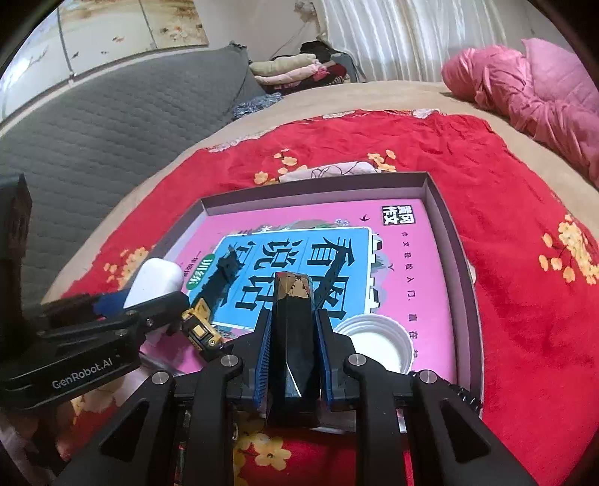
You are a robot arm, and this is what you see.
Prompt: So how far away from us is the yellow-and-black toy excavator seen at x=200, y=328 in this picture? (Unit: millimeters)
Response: Approx. 124 millimeters.

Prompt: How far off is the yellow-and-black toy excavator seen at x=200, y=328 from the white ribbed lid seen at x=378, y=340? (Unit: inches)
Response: Approx. 4.1 inches.

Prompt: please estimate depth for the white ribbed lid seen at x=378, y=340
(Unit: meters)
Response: Approx. 0.121 meters.

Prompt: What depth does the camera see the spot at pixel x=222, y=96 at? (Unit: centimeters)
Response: Approx. 106.3 centimeters.

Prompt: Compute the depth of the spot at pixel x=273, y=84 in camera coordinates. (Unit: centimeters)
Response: Approx. 141.3 centimeters.

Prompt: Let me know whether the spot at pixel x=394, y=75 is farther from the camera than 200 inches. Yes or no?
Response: No.

